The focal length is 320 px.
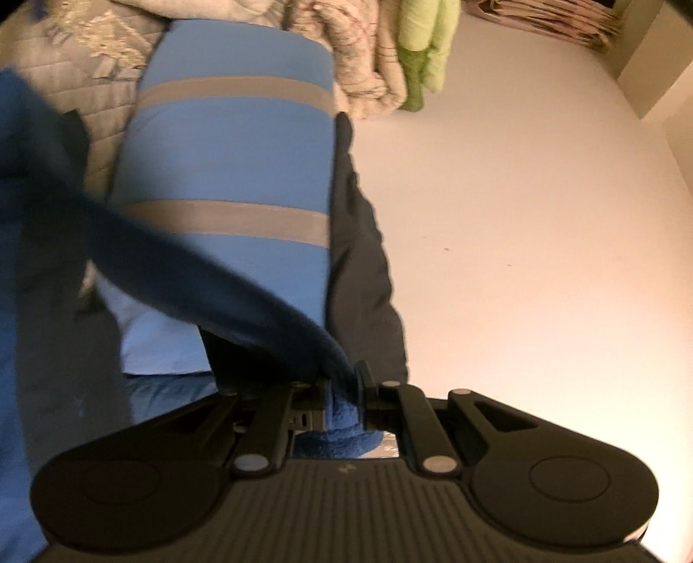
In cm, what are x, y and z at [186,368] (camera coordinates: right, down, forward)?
(-18.2, 8.6, 33.5)

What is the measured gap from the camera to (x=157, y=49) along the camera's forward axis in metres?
0.345

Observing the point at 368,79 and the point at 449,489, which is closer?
the point at 449,489

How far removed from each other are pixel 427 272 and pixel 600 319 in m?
0.491

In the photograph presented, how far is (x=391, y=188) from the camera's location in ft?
2.457

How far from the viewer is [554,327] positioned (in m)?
0.654

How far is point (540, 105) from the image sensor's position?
0.782 meters

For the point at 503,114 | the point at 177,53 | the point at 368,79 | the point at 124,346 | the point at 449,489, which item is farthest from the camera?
the point at 503,114

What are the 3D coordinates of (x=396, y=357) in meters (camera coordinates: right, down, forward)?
(0.082, 0.100, 0.497)

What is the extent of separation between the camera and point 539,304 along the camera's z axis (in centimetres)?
66.9

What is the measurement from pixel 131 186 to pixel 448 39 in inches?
25.53

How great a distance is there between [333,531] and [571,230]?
0.909 meters

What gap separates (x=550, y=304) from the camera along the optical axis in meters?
0.666

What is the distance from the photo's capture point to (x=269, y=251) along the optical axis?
0.369 metres

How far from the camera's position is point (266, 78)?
378mm

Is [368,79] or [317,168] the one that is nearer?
[317,168]

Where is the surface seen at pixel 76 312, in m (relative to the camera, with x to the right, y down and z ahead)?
(-0.290, 0.021, 0.260)

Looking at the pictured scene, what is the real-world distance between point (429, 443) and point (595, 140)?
3.918ft

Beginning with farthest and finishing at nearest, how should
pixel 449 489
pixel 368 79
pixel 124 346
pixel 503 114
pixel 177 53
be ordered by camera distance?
pixel 503 114 > pixel 368 79 > pixel 177 53 > pixel 124 346 > pixel 449 489

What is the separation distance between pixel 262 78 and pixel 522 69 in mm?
1013

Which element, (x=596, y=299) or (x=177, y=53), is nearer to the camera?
(x=177, y=53)

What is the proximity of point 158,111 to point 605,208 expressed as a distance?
107.6 centimetres

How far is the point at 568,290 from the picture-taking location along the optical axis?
666 mm
